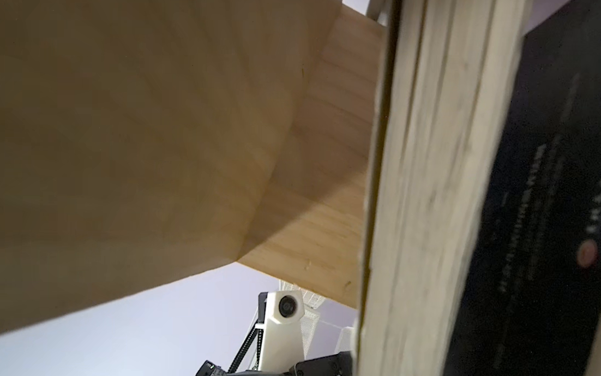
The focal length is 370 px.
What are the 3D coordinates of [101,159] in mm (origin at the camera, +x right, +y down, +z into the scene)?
(-38, -5, 86)

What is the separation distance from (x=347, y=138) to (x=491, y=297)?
0.189 meters

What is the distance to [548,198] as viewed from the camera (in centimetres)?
9.8

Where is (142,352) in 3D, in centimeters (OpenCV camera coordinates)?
(-32.5, 33.3, 84.5)

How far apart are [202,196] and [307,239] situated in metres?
0.136

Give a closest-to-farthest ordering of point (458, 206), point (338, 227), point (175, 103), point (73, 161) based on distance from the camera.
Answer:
point (458, 206) < point (73, 161) < point (175, 103) < point (338, 227)

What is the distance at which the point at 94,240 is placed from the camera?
9.3 cm

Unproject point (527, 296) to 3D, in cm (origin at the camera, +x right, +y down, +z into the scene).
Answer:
(6.6, 2.9, 9.4)

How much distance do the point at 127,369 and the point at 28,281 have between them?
0.883m

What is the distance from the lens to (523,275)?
9.9 cm

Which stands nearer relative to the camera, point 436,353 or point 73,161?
point 436,353

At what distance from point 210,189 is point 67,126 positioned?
86mm

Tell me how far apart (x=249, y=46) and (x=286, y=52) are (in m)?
0.052

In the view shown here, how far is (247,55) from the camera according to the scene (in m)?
0.143

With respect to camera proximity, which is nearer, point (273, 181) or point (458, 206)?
point (458, 206)

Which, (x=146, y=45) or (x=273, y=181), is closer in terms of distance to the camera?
(x=146, y=45)

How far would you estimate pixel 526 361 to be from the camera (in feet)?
0.281

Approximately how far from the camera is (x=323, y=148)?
286 mm

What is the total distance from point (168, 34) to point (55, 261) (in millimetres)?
49

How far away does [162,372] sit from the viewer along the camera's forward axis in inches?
32.76

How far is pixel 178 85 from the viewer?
0.341 ft

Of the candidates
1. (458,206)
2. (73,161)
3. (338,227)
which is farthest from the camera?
(338,227)

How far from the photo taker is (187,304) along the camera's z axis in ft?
2.895
